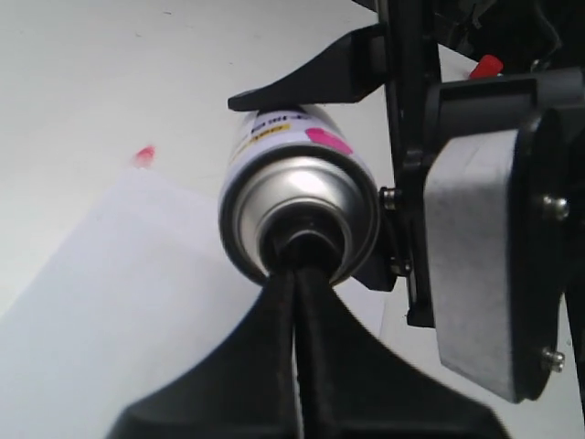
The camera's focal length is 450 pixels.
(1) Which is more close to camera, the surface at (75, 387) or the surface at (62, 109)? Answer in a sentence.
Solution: In the comparison between the surface at (75, 387) and the surface at (62, 109), the closer to the camera is the surface at (75, 387).
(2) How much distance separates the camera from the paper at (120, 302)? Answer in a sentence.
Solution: From the look of it, the paper at (120, 302) is 280 millimetres from the camera.
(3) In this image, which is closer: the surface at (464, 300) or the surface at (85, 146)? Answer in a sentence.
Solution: Between the surface at (464, 300) and the surface at (85, 146), the one more in the foreground is the surface at (464, 300).
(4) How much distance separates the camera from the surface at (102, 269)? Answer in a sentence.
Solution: The distance between the lens and the surface at (102, 269) is 289 millimetres.
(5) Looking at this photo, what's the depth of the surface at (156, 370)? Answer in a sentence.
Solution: From the lens, the surface at (156, 370) is about 263 millimetres away.
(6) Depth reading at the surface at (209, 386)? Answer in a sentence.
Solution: From the viewpoint of this photo, the surface at (209, 386) is 63 millimetres away.
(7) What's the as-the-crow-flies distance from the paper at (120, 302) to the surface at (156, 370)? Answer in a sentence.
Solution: The paper at (120, 302) and the surface at (156, 370) sit about 49 millimetres from each other.
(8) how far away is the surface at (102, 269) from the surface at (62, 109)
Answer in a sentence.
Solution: The surface at (102, 269) lies at a distance from the surface at (62, 109) of about 147 millimetres.
